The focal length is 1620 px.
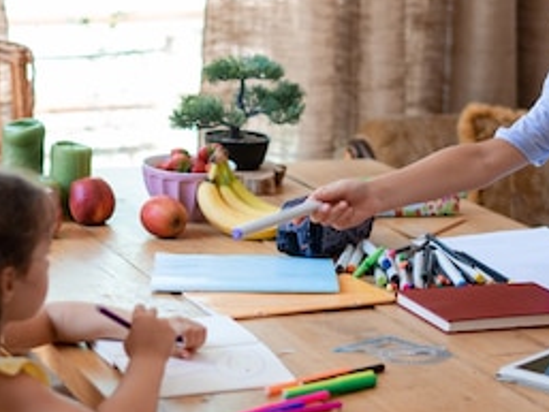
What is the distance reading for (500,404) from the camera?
6.00 ft

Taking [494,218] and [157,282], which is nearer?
[157,282]

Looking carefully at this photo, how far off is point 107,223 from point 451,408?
0.97 metres

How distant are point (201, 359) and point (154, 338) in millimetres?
133

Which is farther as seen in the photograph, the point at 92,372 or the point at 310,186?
the point at 310,186

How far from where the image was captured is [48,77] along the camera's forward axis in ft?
12.2

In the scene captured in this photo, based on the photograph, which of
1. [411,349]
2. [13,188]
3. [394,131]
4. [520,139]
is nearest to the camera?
[13,188]

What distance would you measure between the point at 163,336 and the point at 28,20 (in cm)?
195

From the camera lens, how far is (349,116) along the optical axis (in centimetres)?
388

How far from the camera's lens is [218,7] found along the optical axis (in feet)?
12.1

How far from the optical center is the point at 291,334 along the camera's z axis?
2086 mm

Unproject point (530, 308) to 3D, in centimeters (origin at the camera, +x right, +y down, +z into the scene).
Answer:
(34, 14, 214)

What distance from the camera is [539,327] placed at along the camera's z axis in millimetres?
2134

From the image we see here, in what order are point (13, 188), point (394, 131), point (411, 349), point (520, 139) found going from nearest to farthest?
1. point (13, 188)
2. point (411, 349)
3. point (520, 139)
4. point (394, 131)

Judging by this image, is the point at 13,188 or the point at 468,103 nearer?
the point at 13,188

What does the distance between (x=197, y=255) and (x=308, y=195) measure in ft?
0.72

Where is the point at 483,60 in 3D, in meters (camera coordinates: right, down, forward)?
(0.50, -0.35, 3.92)

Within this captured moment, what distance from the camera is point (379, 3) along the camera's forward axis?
3.79m

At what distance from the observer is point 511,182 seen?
3682mm

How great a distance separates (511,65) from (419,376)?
215cm

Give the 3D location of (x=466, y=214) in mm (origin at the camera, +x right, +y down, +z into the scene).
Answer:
(327, 15, 2772)

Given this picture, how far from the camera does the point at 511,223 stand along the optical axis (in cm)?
273

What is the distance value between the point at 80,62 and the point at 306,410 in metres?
2.09
